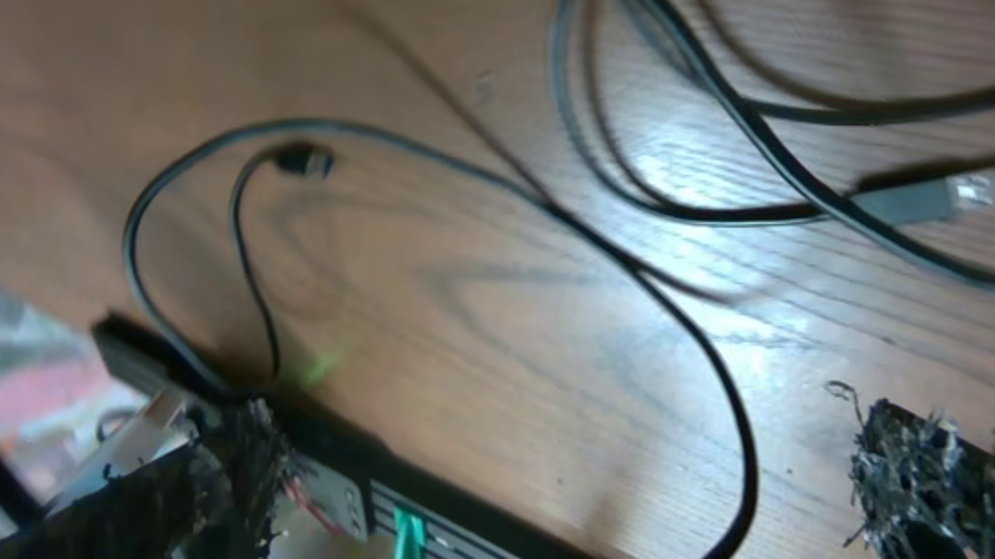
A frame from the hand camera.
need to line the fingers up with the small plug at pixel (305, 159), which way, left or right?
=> Left.
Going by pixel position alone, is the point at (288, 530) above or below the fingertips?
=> Below.
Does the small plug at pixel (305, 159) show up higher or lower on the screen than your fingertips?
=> Higher.
